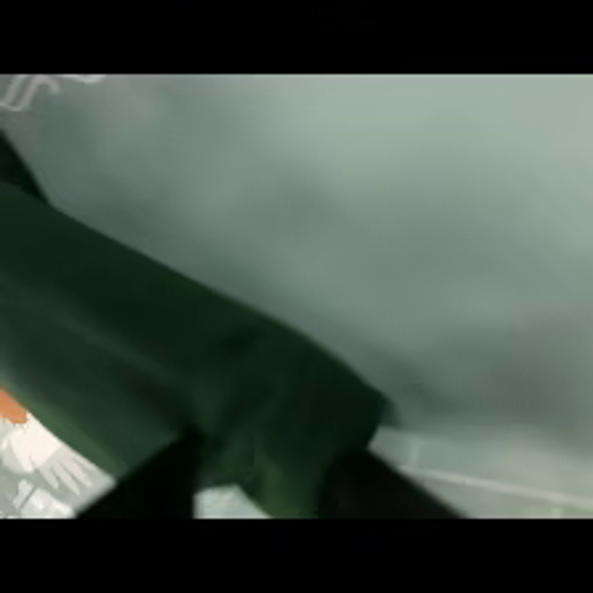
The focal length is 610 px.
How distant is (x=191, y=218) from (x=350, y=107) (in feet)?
0.195

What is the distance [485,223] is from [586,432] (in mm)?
58

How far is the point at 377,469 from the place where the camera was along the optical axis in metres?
0.159

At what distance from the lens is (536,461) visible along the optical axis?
6.19 inches

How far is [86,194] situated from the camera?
0.642ft

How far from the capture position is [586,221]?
0.389ft

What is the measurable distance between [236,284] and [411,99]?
76 mm

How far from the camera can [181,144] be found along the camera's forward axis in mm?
164

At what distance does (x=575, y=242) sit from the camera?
122 millimetres

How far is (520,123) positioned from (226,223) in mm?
81

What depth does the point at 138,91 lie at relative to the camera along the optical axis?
16.2cm

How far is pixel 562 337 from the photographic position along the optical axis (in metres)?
0.135

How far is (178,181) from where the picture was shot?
0.562ft

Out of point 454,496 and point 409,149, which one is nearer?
point 409,149

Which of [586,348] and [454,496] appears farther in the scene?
[454,496]

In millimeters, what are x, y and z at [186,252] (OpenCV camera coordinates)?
(-22, -23, 185)

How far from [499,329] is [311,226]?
0.169ft

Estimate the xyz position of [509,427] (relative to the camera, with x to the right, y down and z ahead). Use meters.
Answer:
(0.065, 0.025, 0.156)

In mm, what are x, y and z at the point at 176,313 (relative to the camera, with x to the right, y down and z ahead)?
(-22, -4, 162)

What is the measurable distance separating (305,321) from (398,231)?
44 millimetres
